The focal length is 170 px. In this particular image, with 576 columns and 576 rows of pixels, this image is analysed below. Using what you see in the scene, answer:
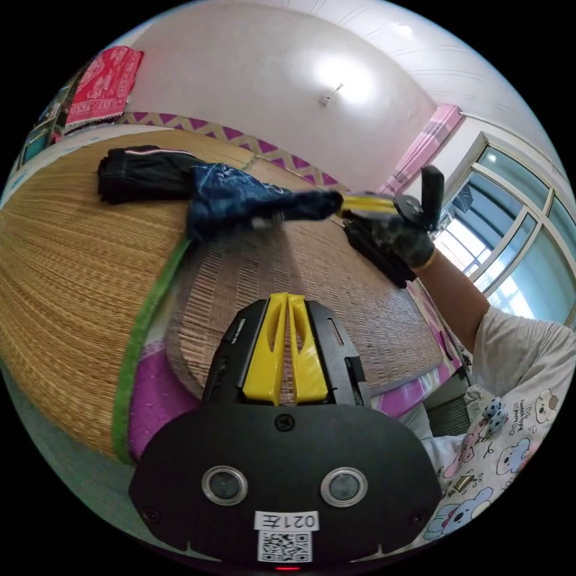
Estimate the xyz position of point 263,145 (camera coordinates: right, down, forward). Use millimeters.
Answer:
(-334, -1885, 1632)

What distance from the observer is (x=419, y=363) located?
0.491m

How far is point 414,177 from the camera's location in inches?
63.41

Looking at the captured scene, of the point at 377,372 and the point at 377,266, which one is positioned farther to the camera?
the point at 377,266

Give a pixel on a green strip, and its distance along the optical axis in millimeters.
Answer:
(144, 324), 164 millimeters

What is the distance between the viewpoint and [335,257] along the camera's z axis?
629 mm

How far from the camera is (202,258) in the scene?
290 millimetres

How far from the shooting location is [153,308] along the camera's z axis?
0.183 m

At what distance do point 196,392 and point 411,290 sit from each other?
136.9cm

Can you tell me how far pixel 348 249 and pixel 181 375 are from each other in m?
0.807

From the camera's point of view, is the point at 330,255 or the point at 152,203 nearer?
the point at 152,203

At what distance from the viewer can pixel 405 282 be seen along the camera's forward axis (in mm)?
861

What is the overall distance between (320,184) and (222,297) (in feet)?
8.186

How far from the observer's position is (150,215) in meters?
0.266

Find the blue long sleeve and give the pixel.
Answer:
(240, 198)

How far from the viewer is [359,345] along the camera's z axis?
1.238 ft

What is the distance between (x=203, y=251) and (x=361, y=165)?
2.577 m

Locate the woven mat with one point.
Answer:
(288, 276)

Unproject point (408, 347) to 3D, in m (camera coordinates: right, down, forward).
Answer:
(0.433, 0.195, 0.510)

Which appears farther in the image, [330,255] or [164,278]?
[330,255]
